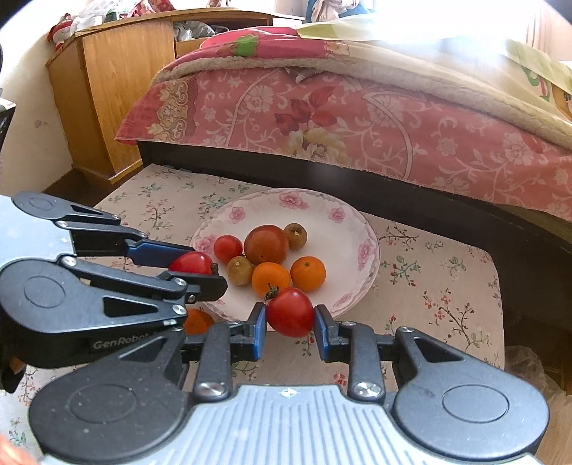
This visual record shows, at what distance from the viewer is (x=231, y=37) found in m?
0.312

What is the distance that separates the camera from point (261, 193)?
0.307m

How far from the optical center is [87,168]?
0.803 meters

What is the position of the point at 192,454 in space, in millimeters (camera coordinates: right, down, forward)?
(-18, 38, 36)

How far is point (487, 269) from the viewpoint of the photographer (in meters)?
0.244

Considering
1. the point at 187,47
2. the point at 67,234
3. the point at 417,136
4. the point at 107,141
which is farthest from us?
the point at 187,47

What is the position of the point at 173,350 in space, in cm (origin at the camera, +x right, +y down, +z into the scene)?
(-3.5, 3.1, 7.3)

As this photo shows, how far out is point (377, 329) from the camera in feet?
0.703

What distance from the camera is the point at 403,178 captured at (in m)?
0.277

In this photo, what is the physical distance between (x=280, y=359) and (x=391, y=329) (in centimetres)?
9.9

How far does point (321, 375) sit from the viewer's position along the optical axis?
0.190 meters

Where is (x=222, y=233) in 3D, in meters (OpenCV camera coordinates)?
(-0.070, -0.016, 0.284)

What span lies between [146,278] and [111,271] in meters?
0.019

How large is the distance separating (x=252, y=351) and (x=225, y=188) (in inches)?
12.48

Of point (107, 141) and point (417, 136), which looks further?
point (107, 141)

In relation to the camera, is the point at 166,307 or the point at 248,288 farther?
the point at 248,288

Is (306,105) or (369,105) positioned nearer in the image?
(369,105)

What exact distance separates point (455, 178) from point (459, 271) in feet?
0.333

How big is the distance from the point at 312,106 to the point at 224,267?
21.3cm

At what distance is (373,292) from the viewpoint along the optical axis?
0.242 m

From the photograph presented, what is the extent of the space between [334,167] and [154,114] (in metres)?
0.328

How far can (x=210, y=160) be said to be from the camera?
1.284 feet

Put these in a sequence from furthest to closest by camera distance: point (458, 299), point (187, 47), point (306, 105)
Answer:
point (187, 47) → point (306, 105) → point (458, 299)
